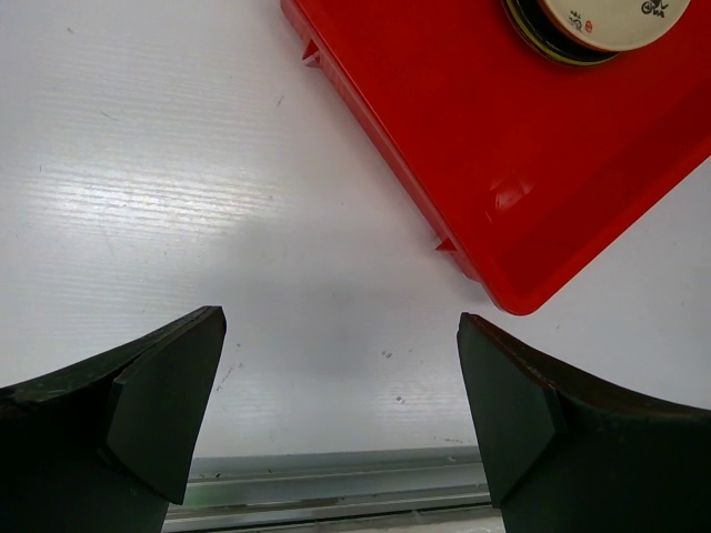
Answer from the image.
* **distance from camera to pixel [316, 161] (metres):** 0.327
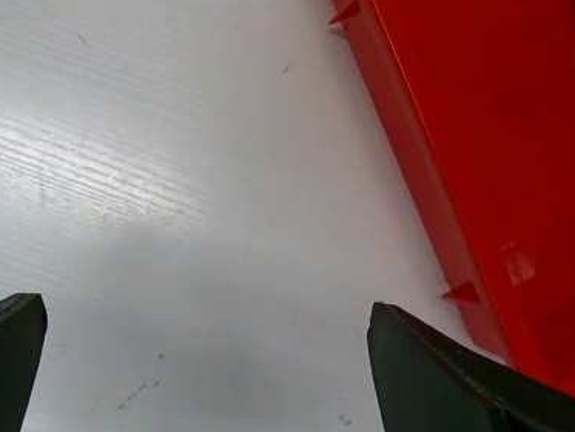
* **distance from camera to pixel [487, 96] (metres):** 0.384
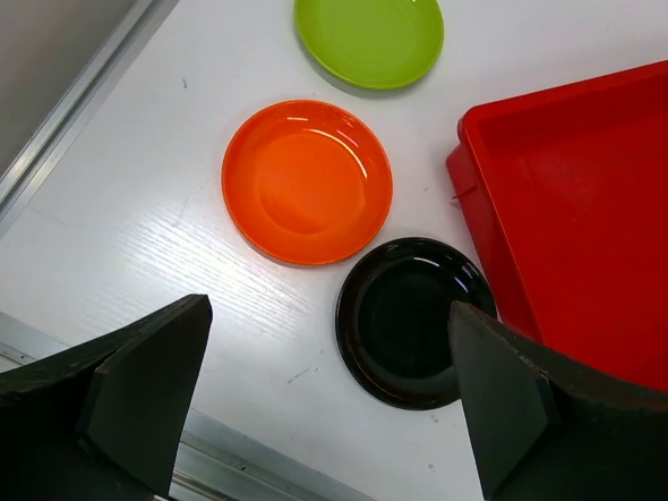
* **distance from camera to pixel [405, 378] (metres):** 0.380
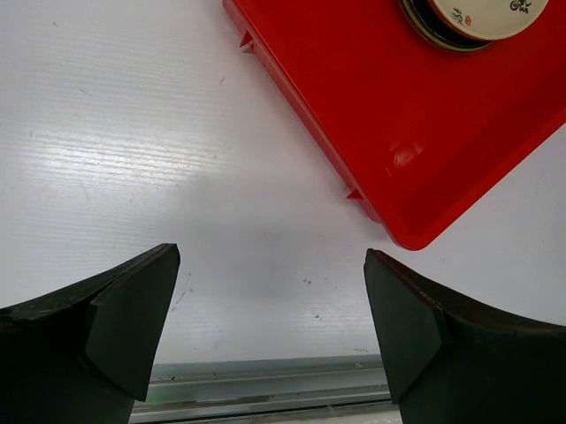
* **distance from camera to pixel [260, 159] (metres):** 0.331
